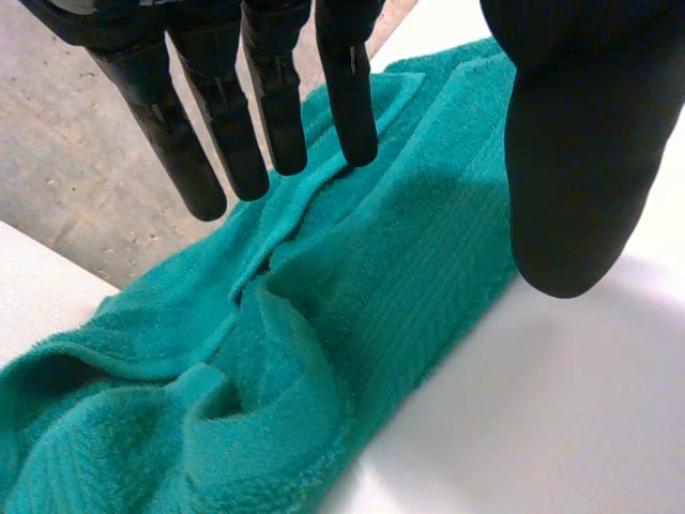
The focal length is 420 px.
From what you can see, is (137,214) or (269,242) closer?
(269,242)

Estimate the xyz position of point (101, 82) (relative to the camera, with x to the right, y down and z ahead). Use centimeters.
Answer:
(-24.0, -17.6, 41.2)

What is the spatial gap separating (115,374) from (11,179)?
0.31 metres

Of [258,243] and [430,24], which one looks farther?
[430,24]

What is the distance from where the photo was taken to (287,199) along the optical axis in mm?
270

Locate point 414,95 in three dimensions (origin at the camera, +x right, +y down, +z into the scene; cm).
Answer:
(4.5, -10.5, 26.7)

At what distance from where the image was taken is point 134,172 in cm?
44.2

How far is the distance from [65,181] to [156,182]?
8.5cm

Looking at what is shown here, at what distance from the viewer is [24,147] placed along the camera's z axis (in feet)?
1.32

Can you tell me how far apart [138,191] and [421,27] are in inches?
13.30

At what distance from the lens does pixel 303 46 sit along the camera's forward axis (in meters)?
0.47

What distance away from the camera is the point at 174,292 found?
28.9cm

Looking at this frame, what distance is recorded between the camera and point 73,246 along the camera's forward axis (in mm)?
438

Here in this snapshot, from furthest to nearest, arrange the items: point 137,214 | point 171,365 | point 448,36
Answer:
point 137,214
point 448,36
point 171,365

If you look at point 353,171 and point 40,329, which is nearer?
point 353,171

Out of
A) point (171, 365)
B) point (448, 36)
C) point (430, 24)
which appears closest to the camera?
point (171, 365)

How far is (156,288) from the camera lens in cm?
29.5

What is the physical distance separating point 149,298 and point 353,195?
0.16 meters

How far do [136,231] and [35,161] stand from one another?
112mm

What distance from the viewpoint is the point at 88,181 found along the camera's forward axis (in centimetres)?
42.8

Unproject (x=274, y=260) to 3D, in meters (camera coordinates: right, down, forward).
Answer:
(-0.041, 0.000, 0.248)

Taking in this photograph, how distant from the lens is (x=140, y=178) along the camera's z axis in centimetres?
44.6

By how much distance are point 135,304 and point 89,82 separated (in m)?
0.27
